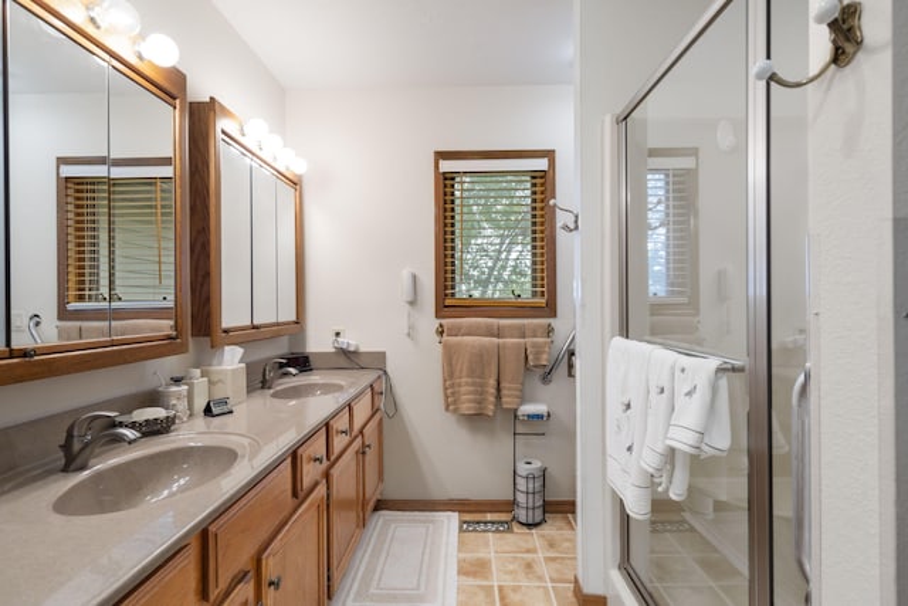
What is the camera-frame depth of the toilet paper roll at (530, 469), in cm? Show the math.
Edge pixels: (515, 468), (545, 468)
Actual size across the line of sight ≈ 16.6 cm
Size in pixels = 545 - 515 = 30 px
Focal length ≈ 440 px
Depth = focal length * actual size / size in pixels = 440 * 16.6 / 30 = 243.5 cm
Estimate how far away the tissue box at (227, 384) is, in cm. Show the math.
Edge pixels: (201, 372), (246, 372)
Actual size across the line of sight ≈ 17.4 cm
Size in pixels = 246 - 201 = 45 px
Depth = focal length * actual size / size in pixels = 440 * 17.4 / 45 = 170.1 cm
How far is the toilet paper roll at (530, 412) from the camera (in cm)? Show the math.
Edge pixels: (515, 412), (549, 412)
Actual size across the line of sight ≈ 19.3 cm
Size in pixels = 549 - 515 = 34 px
Depth = focal length * actual size / size in pixels = 440 * 19.3 / 34 = 249.8 cm
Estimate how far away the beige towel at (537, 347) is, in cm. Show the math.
Edge pixels: (540, 320), (537, 369)
Actual size across the line of sight ≈ 27.9 cm
Size in pixels = sqrt((540 - 537)^2 + (369 - 320)^2) = 49 px
Depth = focal length * actual size / size in pixels = 440 * 27.9 / 49 = 250.5 cm
